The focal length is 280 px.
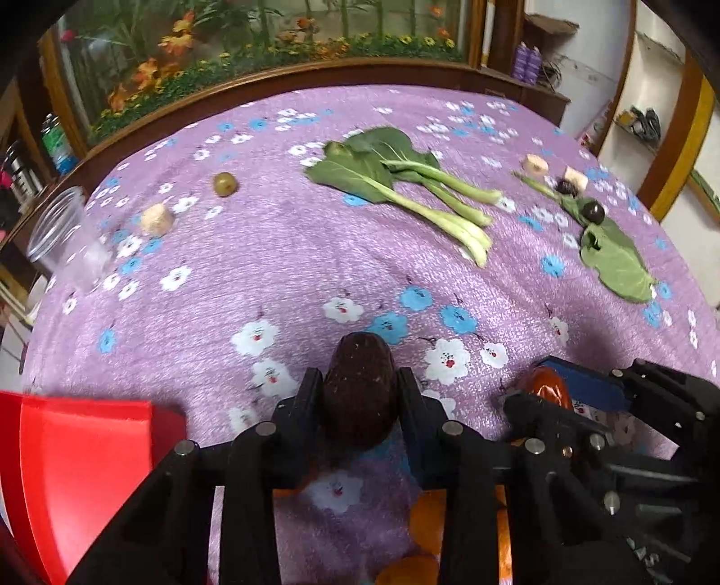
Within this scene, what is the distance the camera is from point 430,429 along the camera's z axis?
78 mm

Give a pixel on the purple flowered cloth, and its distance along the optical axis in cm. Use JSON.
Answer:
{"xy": [270, 270], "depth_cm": 17.2}

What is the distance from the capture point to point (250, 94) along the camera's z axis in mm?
758

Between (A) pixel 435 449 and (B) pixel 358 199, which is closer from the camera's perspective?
(A) pixel 435 449

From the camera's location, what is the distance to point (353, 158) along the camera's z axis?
8.32 inches

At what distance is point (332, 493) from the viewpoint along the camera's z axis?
0.341ft

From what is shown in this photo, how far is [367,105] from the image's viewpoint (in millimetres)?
346

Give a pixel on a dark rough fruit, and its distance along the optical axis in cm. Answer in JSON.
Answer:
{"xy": [359, 387], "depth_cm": 9.9}

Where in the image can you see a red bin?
(86, 455)

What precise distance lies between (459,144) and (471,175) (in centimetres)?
7.5

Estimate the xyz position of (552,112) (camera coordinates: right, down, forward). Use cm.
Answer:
(103.1, -101.6, 93.2)

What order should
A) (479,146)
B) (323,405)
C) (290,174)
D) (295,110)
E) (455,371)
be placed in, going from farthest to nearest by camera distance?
(295,110)
(479,146)
(290,174)
(455,371)
(323,405)

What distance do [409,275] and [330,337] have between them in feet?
0.198

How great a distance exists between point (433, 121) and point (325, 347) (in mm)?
347

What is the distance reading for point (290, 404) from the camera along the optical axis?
95 millimetres

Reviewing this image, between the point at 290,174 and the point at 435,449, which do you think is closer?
the point at 435,449

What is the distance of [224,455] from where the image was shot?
6.7 centimetres

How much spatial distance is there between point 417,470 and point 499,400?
75mm

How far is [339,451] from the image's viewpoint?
115 millimetres

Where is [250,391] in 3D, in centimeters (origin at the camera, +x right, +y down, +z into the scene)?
(-5.6, 4.6, 13.0)
